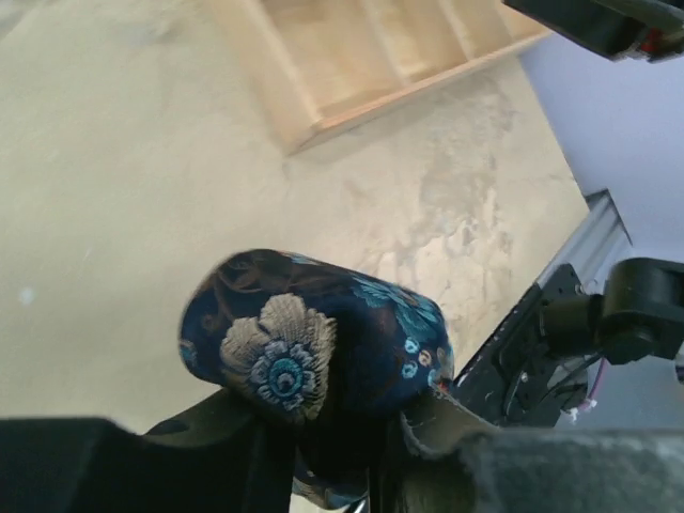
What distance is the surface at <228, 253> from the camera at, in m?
Roughly 0.318 meters.
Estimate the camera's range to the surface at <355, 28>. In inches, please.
Roughly 15.5 inches.
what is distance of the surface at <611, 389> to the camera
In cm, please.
Roughly 55.8 centimeters.
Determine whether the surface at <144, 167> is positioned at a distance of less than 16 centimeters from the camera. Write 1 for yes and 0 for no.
0
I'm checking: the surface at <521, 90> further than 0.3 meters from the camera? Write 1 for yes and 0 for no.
1
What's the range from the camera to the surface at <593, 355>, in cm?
Roughly 47.0 centimeters.
